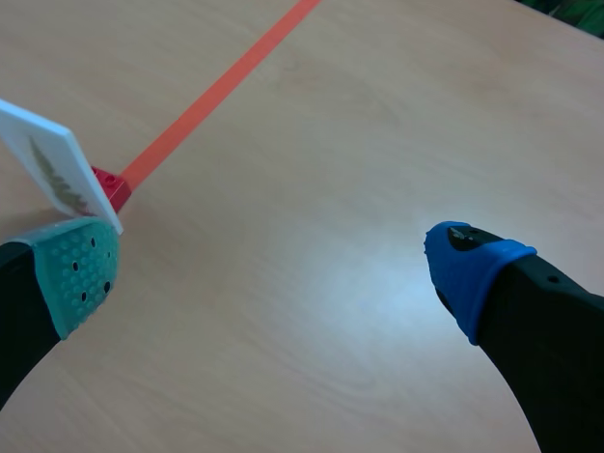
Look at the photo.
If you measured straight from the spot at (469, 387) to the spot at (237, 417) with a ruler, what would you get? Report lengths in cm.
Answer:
17.6 cm
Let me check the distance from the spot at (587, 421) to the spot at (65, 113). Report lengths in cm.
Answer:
40.9 cm
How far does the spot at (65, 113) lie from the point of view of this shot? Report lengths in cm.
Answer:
34.3 cm
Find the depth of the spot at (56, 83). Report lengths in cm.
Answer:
35.6 cm
